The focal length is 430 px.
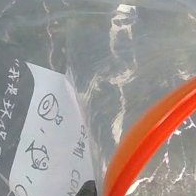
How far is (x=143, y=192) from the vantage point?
29.1 cm

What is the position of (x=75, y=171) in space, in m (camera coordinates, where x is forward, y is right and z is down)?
(0.276, -0.014, 0.047)

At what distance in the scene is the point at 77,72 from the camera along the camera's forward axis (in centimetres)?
28.0

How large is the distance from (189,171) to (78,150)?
0.262ft

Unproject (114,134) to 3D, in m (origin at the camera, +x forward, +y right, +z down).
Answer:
(0.282, 0.011, 0.024)

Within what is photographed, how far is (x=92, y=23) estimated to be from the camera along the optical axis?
0.281 meters

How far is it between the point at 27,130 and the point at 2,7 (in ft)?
0.250

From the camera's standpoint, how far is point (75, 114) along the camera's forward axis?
0.278 meters

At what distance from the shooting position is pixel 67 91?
278mm

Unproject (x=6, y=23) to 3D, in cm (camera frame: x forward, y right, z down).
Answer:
(27.2, -5.6, -4.5)

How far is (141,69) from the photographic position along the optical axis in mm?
285

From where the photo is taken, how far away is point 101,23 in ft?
0.923

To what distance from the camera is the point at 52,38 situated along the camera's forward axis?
27.7cm

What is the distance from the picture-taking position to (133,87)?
0.284m
